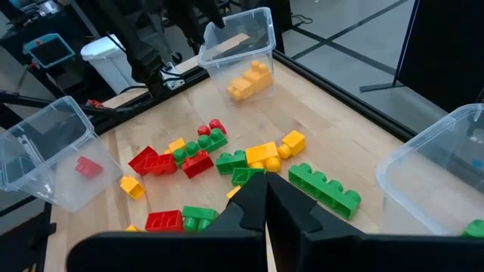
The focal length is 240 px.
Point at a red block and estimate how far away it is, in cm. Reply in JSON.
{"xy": [165, 221], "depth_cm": 44.1}
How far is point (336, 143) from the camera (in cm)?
49.8
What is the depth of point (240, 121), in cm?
62.2
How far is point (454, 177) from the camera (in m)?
0.391
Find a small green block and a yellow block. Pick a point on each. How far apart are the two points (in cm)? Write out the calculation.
Small green block: pixel (229, 162), depth ≈ 49.7 cm
Yellow block: pixel (131, 186), depth ≈ 52.5 cm
Difference in the image plane ≈ 22.0 cm
Depth difference = 52.5 - 49.7 = 2.8 cm
Straight-line distance = sqrt(difference in the image plane^2 + depth difference^2) = sqrt(22.0^2 + 2.8^2) = 22.2 cm
